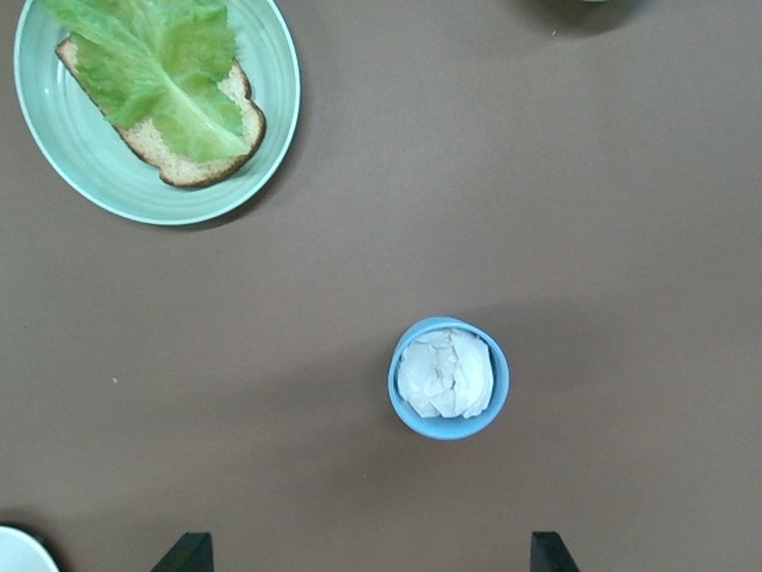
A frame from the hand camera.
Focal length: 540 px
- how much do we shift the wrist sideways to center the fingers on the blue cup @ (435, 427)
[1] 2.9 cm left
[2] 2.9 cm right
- 2
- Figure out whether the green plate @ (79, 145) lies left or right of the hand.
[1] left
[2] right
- 1
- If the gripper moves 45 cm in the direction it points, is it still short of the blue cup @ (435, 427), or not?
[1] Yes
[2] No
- 2
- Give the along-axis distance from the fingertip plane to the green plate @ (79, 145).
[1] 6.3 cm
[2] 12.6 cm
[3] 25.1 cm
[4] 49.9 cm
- 3
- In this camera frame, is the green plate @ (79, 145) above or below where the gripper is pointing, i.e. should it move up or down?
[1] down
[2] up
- 2
